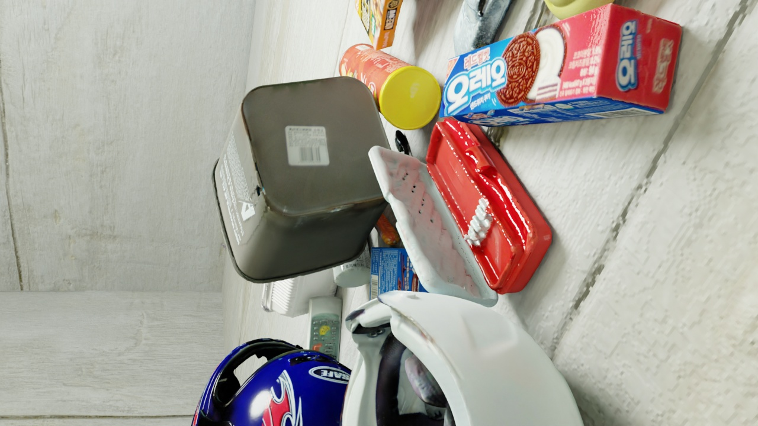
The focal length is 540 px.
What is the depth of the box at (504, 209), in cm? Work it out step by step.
Edge pixels: (439, 121), (525, 285)
Real span parallel to the image plane ~ 16.8 cm
Span in the image = sqrt((525 - 439)**2 + (285 - 121)**2) = 185 px
Distance = focal length * real span / span in the image = 540 * 16.8 / 185 = 49.0 cm
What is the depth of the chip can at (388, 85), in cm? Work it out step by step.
Edge pixels: (353, 45), (430, 121)
Real span parallel to the image plane ~ 13.9 cm
Span in the image = sqrt((430 - 353)**2 + (121 - 45)**2) = 108 px
Distance = focal length * real span / span in the image = 540 * 13.9 / 108 = 69.5 cm
